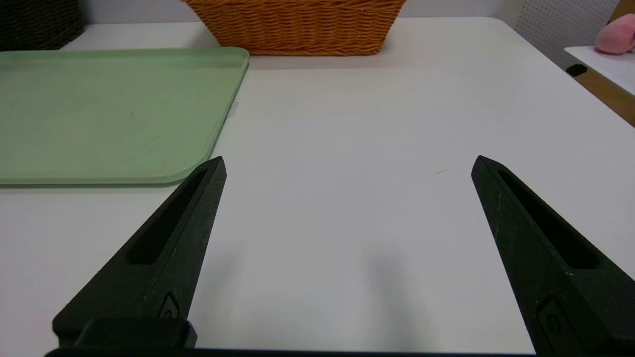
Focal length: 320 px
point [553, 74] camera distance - 397 mm
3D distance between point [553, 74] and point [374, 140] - 273 mm
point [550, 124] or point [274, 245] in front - Point [274, 245]
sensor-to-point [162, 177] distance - 259 mm
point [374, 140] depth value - 303 mm
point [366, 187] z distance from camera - 255 mm
